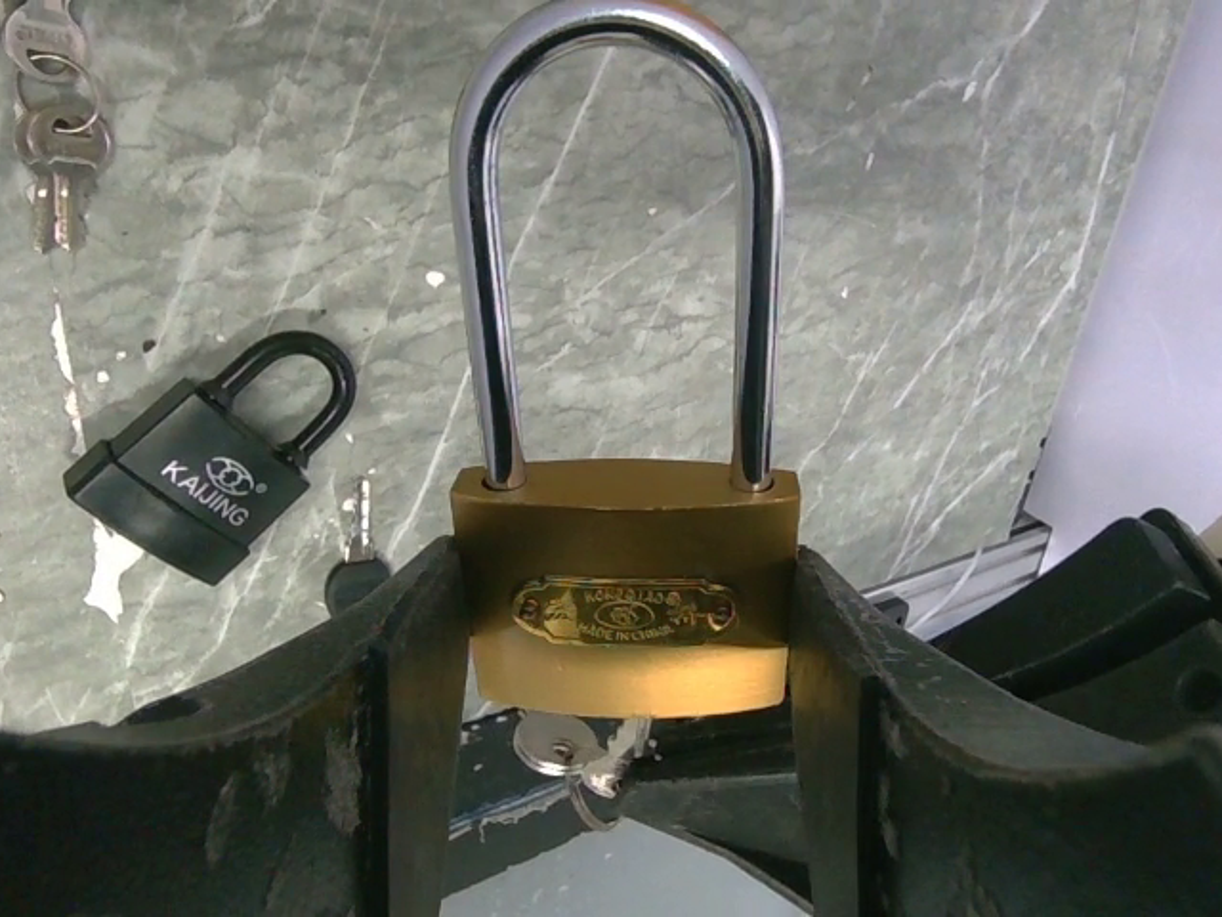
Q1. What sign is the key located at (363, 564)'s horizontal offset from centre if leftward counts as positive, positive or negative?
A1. positive

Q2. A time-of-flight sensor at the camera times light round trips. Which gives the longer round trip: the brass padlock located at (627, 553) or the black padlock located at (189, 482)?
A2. the black padlock

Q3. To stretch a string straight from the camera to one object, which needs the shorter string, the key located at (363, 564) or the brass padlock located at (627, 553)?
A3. the brass padlock

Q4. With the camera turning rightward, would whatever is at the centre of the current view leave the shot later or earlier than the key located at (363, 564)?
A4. later

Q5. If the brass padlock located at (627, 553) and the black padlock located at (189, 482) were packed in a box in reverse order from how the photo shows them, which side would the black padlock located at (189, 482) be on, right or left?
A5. right

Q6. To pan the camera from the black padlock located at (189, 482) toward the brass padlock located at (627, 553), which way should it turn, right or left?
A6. right

